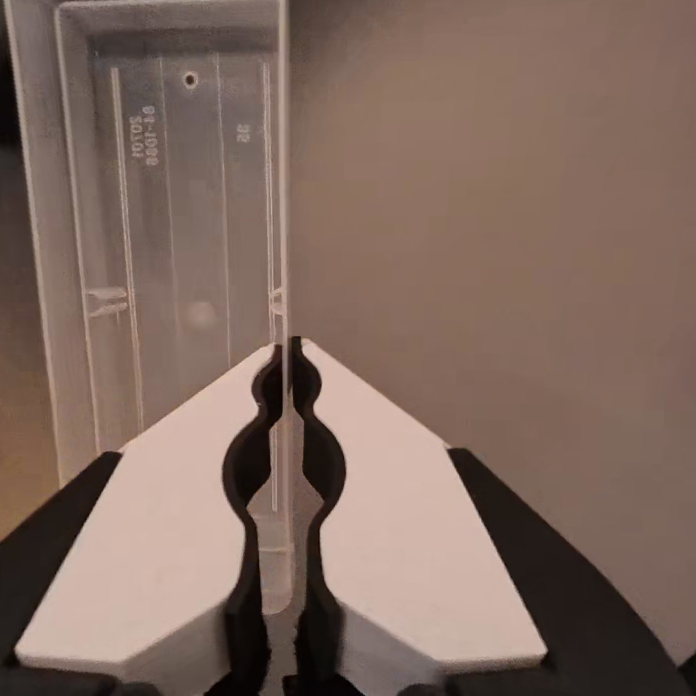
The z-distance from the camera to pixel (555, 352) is 0.235 m.
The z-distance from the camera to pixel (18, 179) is 0.253 m.
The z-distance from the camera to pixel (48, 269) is 0.141 m.
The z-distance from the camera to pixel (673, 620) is 0.227 m.
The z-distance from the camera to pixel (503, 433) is 0.235 m.
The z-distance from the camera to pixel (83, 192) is 0.155 m.
